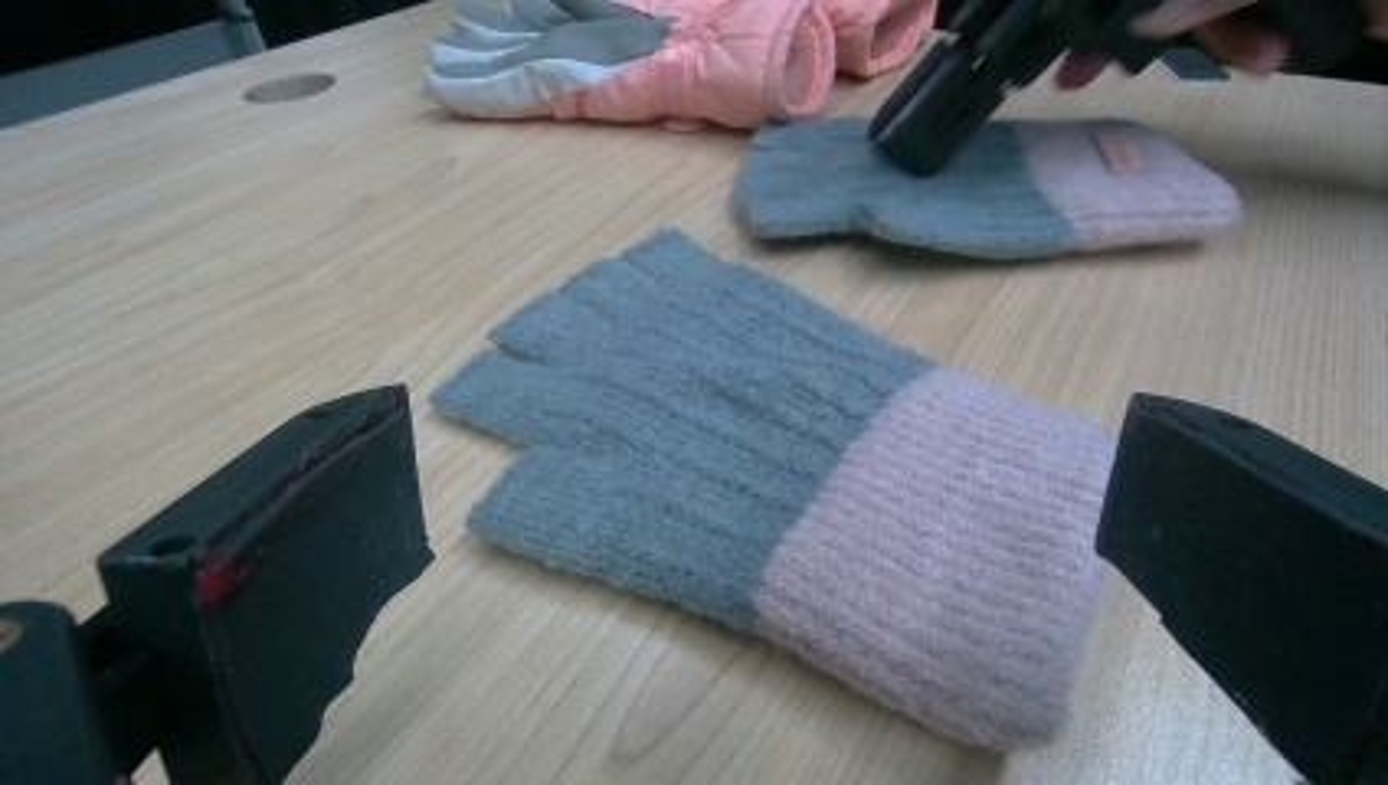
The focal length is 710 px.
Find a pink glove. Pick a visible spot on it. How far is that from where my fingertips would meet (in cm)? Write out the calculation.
Where the fingertips would meet: pixel (754, 440), depth ≈ 11.4 cm
Pink glove: pixel (725, 60), depth ≈ 29.1 cm
Ahead = object depth - fingertip depth = 29.1 - 11.4 = 17.7 cm
Right of the fingertips ≈ 0.3 cm
Down from the fingertips ≈ -14.4 cm
Distance = √(ahead² + right² + down²) = √(17.7² + 0.3² + (-14.4)²) = 22.8 cm
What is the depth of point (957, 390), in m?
0.162
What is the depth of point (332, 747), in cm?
12.4
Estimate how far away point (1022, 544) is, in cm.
12.8
